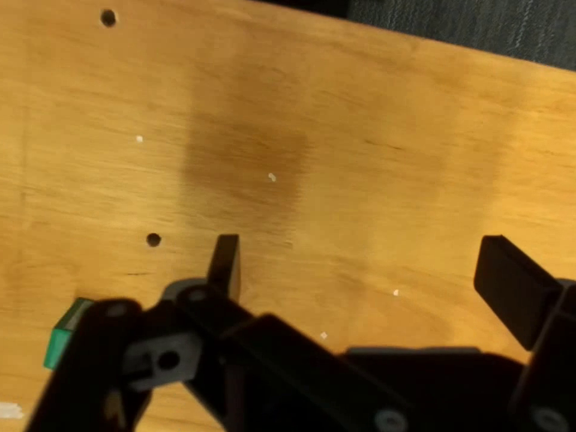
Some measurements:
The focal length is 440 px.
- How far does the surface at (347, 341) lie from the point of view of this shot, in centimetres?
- 32.2 centimetres
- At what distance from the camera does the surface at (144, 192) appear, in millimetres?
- 287 millimetres
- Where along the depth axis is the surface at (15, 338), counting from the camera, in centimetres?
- 30.1 centimetres
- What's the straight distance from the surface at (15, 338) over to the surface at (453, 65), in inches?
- 13.7 inches
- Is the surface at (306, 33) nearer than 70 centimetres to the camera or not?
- yes
